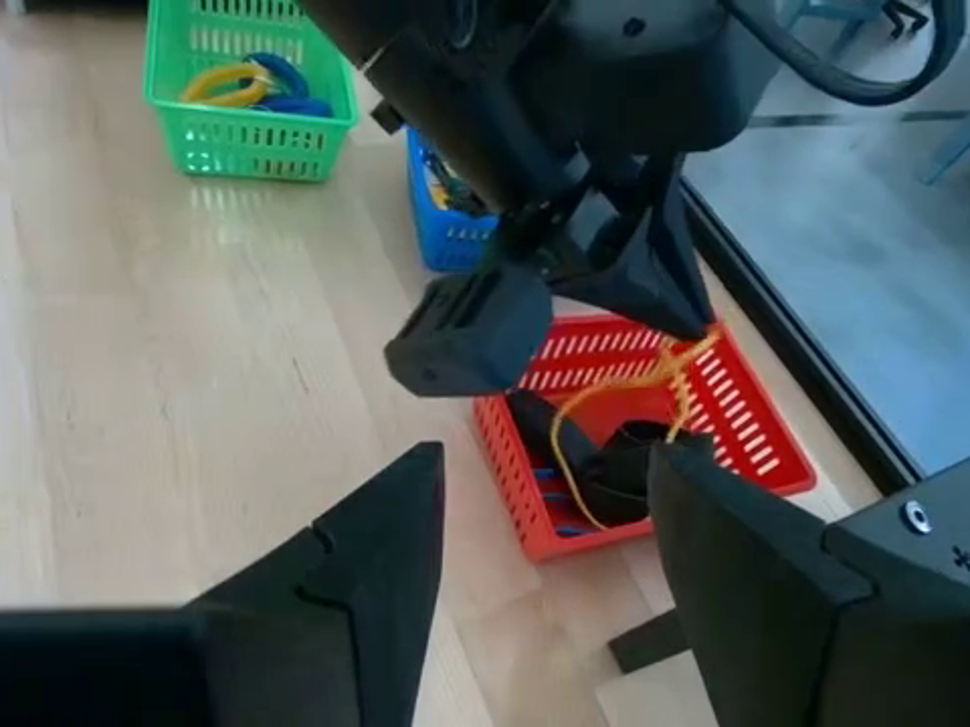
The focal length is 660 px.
In a left-right mirrored copy of this photo, which side shows the green basket at (239, 142), right or left?
Right
Which border of the frame, left or right, lies furthest from the green basket at (239, 142)?
Right
